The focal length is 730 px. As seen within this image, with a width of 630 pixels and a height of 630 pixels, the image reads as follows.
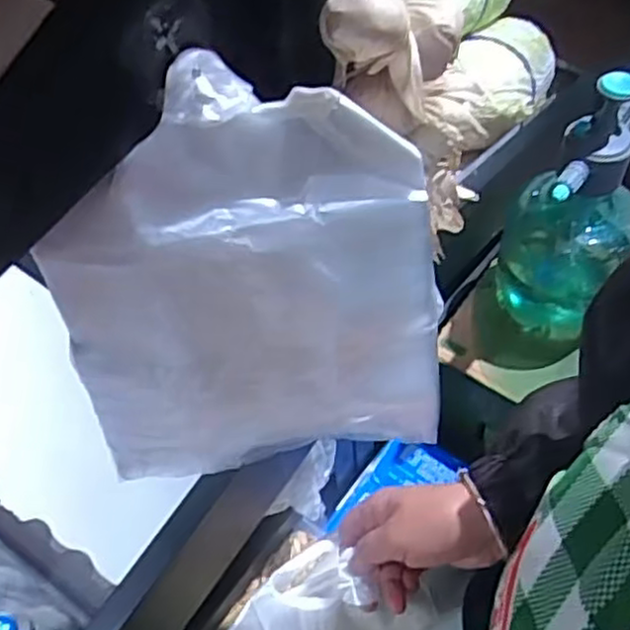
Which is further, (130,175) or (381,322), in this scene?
(381,322)

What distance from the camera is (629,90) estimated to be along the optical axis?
0.71 m

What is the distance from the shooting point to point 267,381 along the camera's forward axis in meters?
0.48

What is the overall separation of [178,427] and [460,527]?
195 millimetres

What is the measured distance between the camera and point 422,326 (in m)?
0.48

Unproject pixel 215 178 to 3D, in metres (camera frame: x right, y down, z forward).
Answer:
(-0.056, -0.077, 0.412)

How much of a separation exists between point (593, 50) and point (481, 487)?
1.45 metres

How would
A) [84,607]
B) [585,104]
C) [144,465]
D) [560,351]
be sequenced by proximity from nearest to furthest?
[144,465]
[84,607]
[560,351]
[585,104]

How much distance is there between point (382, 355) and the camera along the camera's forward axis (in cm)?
48.9

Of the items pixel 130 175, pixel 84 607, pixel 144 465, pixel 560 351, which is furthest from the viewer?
pixel 560 351

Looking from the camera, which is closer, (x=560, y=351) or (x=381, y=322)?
(x=381, y=322)

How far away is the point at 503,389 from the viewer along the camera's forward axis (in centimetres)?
88.4

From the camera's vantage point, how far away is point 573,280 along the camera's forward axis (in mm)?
916

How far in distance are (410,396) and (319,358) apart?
0.244 feet

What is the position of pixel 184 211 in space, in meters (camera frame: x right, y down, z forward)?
(-0.074, -0.059, 0.415)

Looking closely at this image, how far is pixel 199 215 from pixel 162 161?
3.7cm

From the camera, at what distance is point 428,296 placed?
1.561 ft

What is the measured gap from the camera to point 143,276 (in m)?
0.43

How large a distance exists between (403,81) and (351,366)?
0.18 meters

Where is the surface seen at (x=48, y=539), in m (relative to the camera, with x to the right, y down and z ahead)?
(-0.260, 0.220, 0.720)

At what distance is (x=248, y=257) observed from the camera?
1.424 ft

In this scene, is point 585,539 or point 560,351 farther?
point 560,351

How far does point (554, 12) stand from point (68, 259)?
1.43 m
